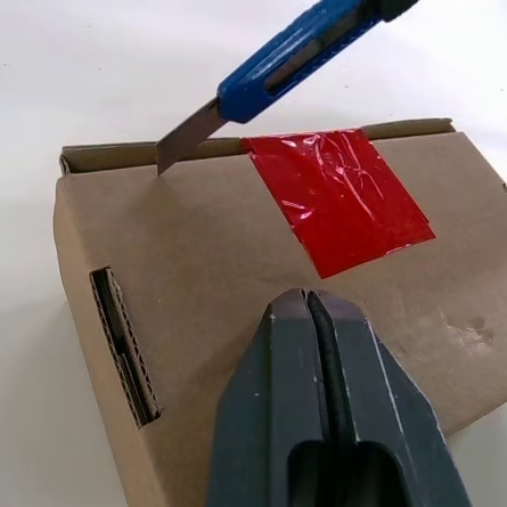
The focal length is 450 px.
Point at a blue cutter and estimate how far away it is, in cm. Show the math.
Location: (293, 57)
Opposite edges: (260, 47), (290, 89)
Size in pixels = sqrt((290 - 260)^2 + (89 - 47)^2) = 52 px
True size ≈ 1.1 cm
Distance from the camera = focal length * true size / size in pixels = 450 * 1.1 / 52 = 9.5 cm
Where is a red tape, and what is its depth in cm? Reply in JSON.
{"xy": [340, 195], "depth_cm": 13.2}
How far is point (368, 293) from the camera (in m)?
0.115
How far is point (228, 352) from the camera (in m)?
0.094
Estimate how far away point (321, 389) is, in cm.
6.7
